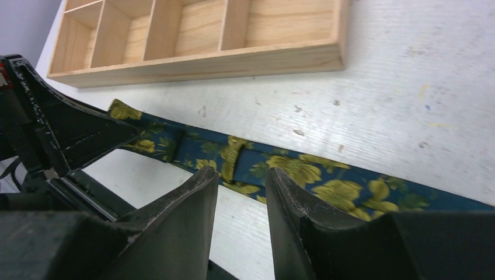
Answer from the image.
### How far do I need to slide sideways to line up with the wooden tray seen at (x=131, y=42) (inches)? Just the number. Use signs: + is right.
-6.9

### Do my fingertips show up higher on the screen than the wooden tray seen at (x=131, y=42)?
no

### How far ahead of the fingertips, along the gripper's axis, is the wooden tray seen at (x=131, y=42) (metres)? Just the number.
0.288

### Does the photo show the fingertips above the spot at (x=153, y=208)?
yes

